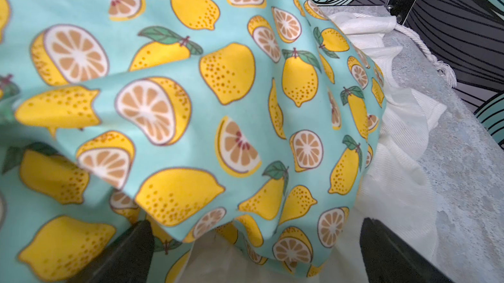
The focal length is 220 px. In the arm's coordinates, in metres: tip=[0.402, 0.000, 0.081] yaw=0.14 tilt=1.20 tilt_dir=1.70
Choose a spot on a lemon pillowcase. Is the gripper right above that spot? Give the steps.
Lemon pillowcase: pixel (172, 79)
Going straight down, the gripper lands at: (245, 265)
Offset right in the picture: about -0.029 m
Offset up in the picture: about 0.030 m
Picture right, in the arm's axes = (cos(yaw), sin(yaw)) = (cos(0.14), sin(0.14)) = (0.990, 0.140)
Picture up, in the arm's axes = (-sin(yaw), cos(yaw)) = (-0.140, 0.990)
Move = offset right * picture right + offset up * picture up = -0.029 * (0.990, 0.140) + 0.030 * (-0.140, 0.990) = (-0.033, 0.026) m
New position = tip + move = (0.402, 0.000) + (-0.033, 0.026) = (0.369, 0.026) m
Length of the move = sqrt((-0.033)^2 + 0.026^2) = 0.042 m
Lined up (within 0.02 m)? 0.042 >= 0.02, so no
